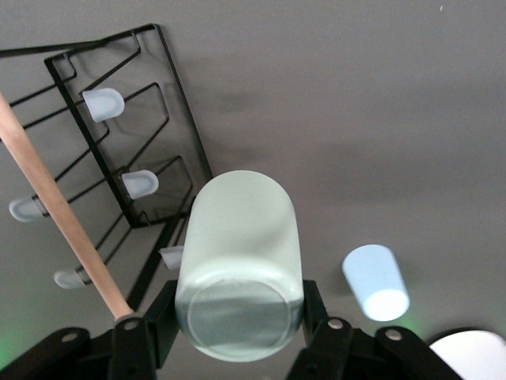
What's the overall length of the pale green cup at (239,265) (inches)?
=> 4.2
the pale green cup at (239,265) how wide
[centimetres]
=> 5.7
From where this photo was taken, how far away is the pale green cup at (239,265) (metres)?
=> 0.126
